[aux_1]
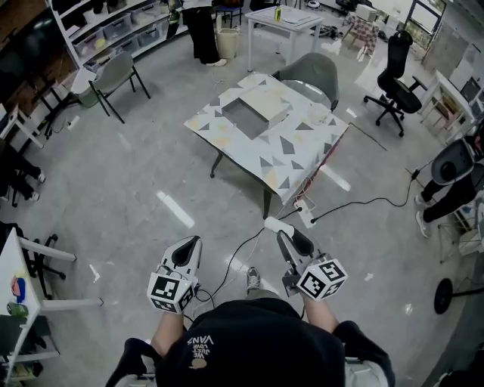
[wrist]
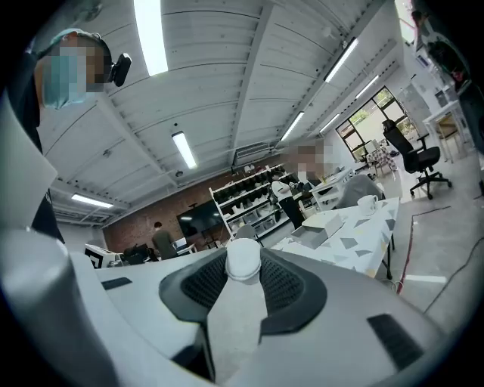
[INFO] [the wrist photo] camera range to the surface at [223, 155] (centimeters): 377
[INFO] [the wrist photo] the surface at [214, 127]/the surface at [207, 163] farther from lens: surface at [207, 163]
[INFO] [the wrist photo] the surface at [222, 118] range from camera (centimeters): 221
